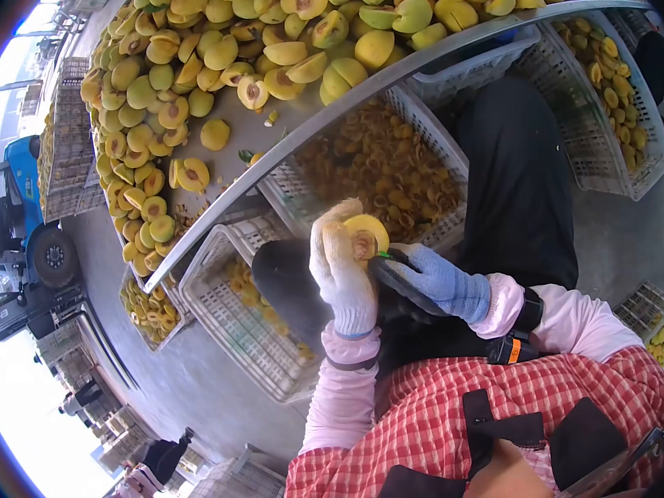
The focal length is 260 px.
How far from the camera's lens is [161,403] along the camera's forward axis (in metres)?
1.72

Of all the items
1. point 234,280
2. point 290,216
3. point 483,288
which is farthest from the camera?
point 234,280

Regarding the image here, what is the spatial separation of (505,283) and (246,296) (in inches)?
32.91

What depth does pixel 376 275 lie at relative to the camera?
25.0cm

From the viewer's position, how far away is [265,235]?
0.70 metres

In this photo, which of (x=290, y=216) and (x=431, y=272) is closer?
(x=431, y=272)

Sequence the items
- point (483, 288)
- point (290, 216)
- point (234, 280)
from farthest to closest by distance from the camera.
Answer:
point (234, 280) → point (290, 216) → point (483, 288)

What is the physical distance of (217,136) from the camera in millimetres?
374

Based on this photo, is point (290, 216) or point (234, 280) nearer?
point (290, 216)

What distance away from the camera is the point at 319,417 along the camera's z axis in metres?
0.29

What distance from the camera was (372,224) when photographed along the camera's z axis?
0.27 meters

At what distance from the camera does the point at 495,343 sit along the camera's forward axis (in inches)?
9.04

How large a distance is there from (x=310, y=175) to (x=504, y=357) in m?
0.66

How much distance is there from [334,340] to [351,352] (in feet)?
0.08

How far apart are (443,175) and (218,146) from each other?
53.2cm

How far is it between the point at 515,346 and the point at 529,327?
32mm

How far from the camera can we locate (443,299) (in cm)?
23.2

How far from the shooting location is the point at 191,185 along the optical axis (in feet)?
1.30

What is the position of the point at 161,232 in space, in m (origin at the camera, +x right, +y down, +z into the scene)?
(-0.343, -0.032, 0.430)

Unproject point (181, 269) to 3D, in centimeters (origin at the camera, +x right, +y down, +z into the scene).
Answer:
(-55.1, 7.5, 81.7)

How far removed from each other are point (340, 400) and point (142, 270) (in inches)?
20.53

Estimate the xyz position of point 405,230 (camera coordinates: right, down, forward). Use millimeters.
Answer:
(189, -49, 649)

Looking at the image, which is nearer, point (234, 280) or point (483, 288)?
point (483, 288)
